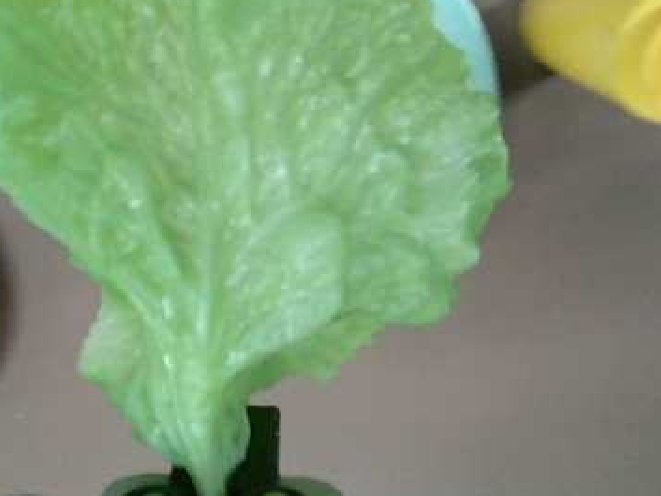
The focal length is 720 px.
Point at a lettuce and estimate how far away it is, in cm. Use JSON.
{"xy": [229, 109], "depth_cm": 13.7}
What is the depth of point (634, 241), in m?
0.399
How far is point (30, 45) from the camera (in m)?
0.137
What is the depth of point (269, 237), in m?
0.133
